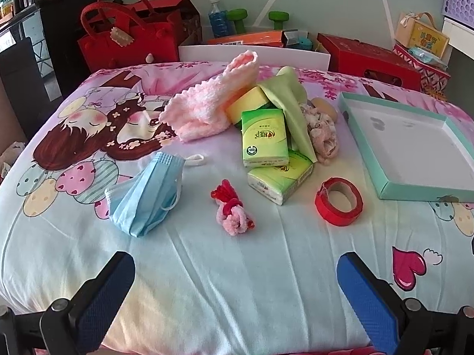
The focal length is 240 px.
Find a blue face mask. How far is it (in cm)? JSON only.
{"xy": [141, 201], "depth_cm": 21.3}
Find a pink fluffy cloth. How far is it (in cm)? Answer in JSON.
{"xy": [195, 113], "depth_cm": 29.5}
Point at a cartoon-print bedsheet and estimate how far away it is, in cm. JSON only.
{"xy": [210, 296], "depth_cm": 18.4}
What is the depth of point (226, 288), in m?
0.188
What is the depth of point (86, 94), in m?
0.395
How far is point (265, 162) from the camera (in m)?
0.245
